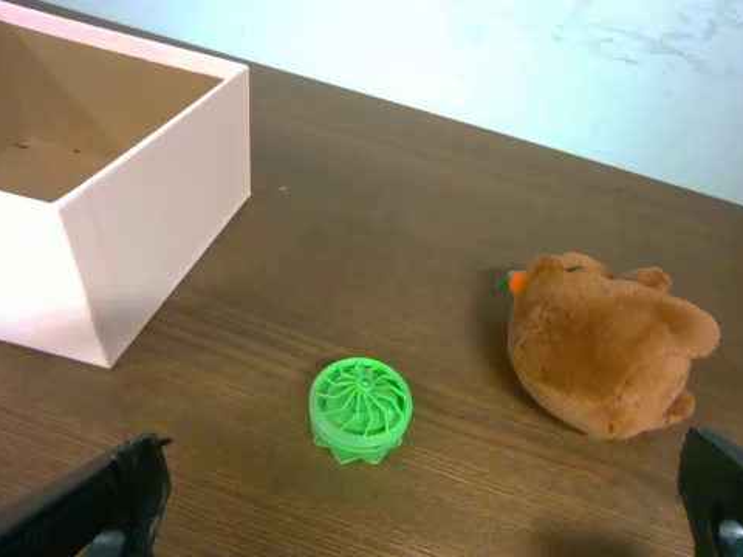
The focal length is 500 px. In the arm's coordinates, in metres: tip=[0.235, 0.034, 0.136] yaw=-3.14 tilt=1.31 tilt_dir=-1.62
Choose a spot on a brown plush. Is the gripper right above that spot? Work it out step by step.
Brown plush: pixel (609, 348)
Where the gripper would land: below the picture
Offset right in the picture ≈ 0.116 m
Offset up in the picture ≈ 0.119 m
Picture right, in the arm's axes = (cos(yaw), sin(yaw)) = (cos(-3.14), sin(-3.14)) = (-1.000, -0.002)
Picture up, in the arm's axes = (-sin(yaw), cos(yaw)) = (0.002, -1.000)
Move = offset right × picture right + offset up × picture up = 0.116 × (-1.000, -0.002) + 0.119 × (0.002, -1.000) = (-0.116, -0.119) m
Target = tip + move = (0.235, 0.034) + (-0.116, -0.119) = (0.119, -0.085) m
Distance to move = √((-0.116)² + (-0.119)²) = 0.166 m
Lined up (within 0.02 m)? 0.166 ≥ 0.02, so no
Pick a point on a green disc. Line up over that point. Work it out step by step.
Green disc: pixel (361, 406)
Where the gripper would land: below the picture
Offset right in the picture ≈ -0.001 m
Offset up in the picture ≈ 0.098 m
Picture right, in the arm's axes = (cos(yaw), sin(yaw)) = (cos(-3.14), sin(-3.14)) = (-1.000, -0.002)
Picture up, in the arm's axes = (-sin(yaw), cos(yaw)) = (0.002, -1.000)
Move = offset right × picture right + offset up × picture up = -0.001 × (-1.000, -0.002) + 0.098 × (0.002, -1.000) = (0.001, -0.098) m
Target = tip + move = (0.235, 0.034) + (0.001, -0.098) = (0.236, -0.064) m
Distance to move = √(0.001² + (-0.098)²) = 0.098 m
Lined up before the move (within 0.02 m)? 0.098 ≥ 0.02, so no
